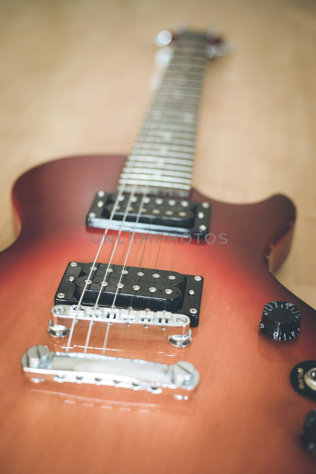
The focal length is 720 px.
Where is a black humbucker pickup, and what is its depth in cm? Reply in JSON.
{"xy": [132, 288], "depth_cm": 44.5}
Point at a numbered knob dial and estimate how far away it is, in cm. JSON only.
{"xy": [281, 321], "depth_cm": 41.6}
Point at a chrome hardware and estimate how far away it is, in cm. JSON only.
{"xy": [110, 371], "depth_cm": 38.8}
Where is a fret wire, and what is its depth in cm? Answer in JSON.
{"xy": [157, 172], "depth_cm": 58.6}
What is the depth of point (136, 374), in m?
0.39
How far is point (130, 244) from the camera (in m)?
0.50
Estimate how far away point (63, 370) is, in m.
0.39
